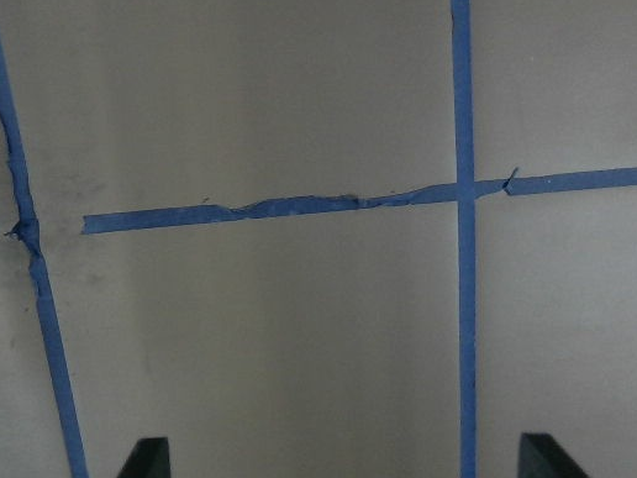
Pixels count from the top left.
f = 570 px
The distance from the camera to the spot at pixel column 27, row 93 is 287 mm.
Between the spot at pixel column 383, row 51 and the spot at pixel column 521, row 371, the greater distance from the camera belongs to the spot at pixel column 521, row 371.
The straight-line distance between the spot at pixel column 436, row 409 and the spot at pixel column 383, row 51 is 212 mm.
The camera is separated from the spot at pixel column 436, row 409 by 351 mm.
